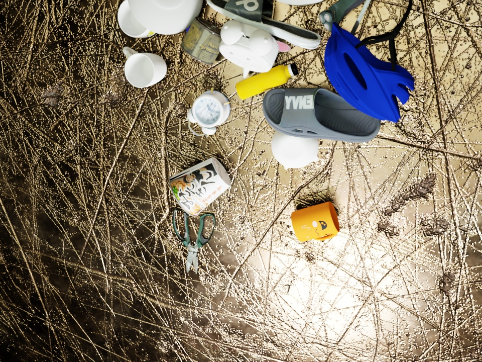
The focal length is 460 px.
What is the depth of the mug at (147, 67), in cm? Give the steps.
Edge pixels: (124, 67), (166, 67)
True span: about 10.6 cm
Span in pixels = 166 - 124 = 42 px
Distance = focal length * true span / span in pixels = 460 * 10.6 / 42 = 116.1 cm
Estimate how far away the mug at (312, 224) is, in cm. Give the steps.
Edge pixels: (293, 228), (337, 216)
True span: about 11.3 cm
Span in pixels = sqrt((337 - 293)^2 + (228 - 216)^2) = 46 px
Distance = focal length * true span / span in pixels = 460 * 11.3 / 46 = 113.0 cm
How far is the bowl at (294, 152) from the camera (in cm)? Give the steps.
Edge pixels: (271, 148), (318, 148)
True span: about 11.3 cm
Span in pixels = 318 - 271 = 47 px
Distance = focal length * true span / span in pixels = 460 * 11.3 / 47 = 110.6 cm
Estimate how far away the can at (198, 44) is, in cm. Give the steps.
Edge pixels: (183, 35), (219, 53)
True span: about 9.2 cm
Span in pixels = sqrt((219 - 183)^2 + (53 - 35)^2) = 40 px
Distance = focal length * true span / span in pixels = 460 * 9.2 / 40 = 105.8 cm
